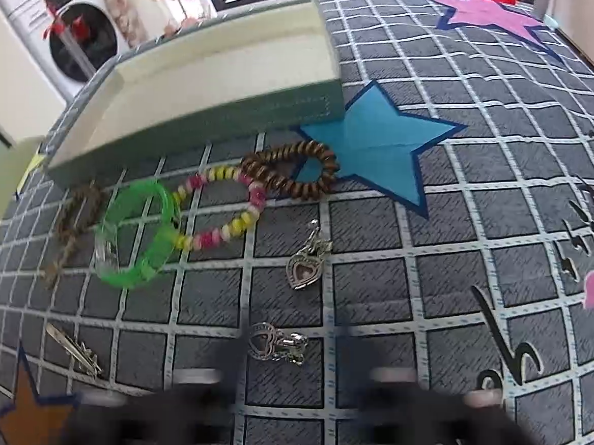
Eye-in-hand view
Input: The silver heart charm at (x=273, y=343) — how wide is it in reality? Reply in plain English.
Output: A gripper closing on the silver heart charm at (x=273, y=343) needs an opening of about 1.6 centimeters.
